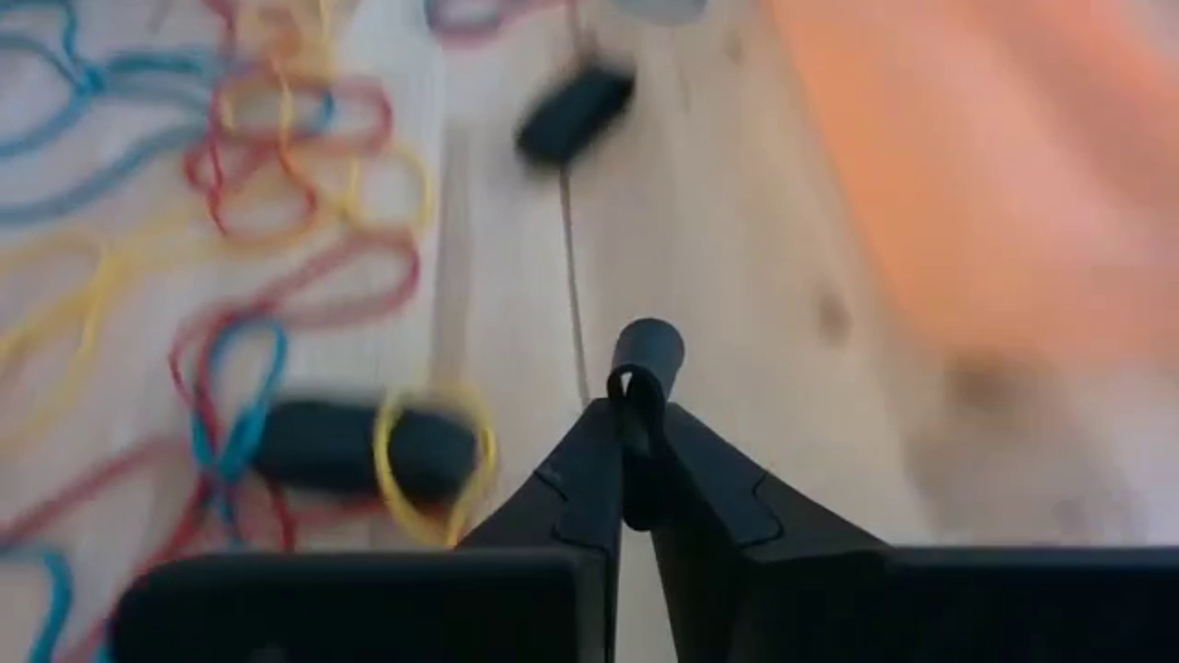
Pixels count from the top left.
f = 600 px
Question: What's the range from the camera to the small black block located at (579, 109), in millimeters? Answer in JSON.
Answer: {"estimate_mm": 222}

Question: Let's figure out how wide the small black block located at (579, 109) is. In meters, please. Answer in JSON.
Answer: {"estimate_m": 0.025}

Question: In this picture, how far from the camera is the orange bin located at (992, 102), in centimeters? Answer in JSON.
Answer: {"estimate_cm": 25.1}

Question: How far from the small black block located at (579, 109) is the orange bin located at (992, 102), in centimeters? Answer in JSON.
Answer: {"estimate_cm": 17.7}

